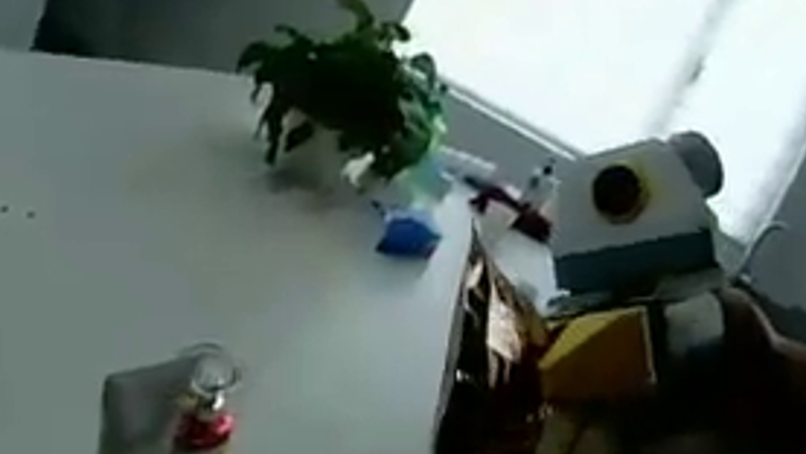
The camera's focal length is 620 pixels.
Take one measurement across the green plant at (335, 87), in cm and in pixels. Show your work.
Physical size ≈ 34.1 cm
Edges: (298, 30), (393, 176)
Size in pixels = √((393 - 298)² + (176 - 30)²) = 174 px
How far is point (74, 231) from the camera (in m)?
0.629
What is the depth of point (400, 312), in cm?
85.7
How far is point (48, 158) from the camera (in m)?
0.741
